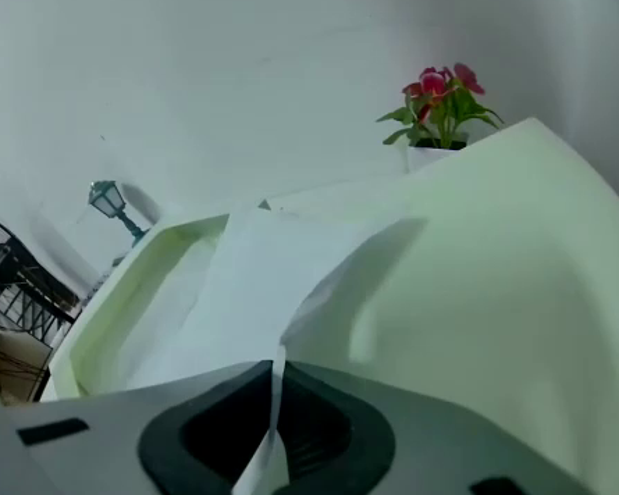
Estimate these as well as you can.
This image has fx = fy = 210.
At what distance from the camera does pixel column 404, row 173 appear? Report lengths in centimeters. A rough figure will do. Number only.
32
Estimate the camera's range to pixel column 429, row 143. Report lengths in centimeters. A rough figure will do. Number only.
22
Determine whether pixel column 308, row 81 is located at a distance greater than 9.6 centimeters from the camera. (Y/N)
Y
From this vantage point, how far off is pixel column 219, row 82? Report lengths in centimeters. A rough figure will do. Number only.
24
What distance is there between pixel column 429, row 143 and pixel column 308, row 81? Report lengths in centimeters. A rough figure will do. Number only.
17
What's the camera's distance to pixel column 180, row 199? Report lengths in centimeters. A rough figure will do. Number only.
39
